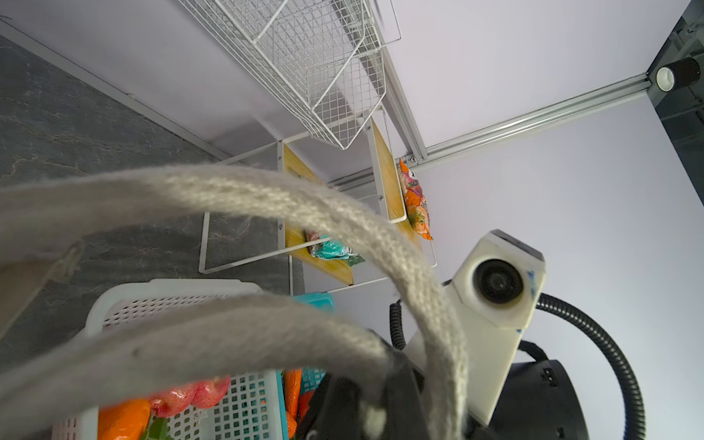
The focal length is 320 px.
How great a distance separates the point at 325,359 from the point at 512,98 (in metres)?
0.790

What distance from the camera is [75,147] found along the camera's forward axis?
42.1 centimetres

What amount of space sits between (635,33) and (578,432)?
737mm

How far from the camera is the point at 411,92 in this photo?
0.615 meters

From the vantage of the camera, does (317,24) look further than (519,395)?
Yes

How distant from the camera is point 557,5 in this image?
1.583ft

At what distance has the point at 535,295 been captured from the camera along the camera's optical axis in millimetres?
146

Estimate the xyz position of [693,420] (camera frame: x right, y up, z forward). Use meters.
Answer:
(0.675, -0.369, 0.641)

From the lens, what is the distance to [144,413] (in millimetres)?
369

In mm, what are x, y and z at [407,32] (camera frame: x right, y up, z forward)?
(87, 270, 473)

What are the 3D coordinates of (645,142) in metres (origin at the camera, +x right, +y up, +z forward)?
(0.697, 0.174, 0.726)

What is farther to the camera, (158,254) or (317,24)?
(158,254)

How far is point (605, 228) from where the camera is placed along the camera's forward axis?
73.2 centimetres

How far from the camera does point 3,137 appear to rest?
14.00 inches

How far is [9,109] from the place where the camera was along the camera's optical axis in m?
0.365

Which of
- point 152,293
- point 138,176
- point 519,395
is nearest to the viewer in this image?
point 138,176

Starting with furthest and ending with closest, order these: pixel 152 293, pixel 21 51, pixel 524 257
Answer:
pixel 21 51 > pixel 152 293 > pixel 524 257

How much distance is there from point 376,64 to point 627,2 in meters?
0.441

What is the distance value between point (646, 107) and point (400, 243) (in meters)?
0.990

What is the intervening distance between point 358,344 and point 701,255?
3.099 feet

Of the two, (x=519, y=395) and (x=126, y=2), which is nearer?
(x=519, y=395)

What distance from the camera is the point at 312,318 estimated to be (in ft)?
0.285

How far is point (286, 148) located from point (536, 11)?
477 millimetres
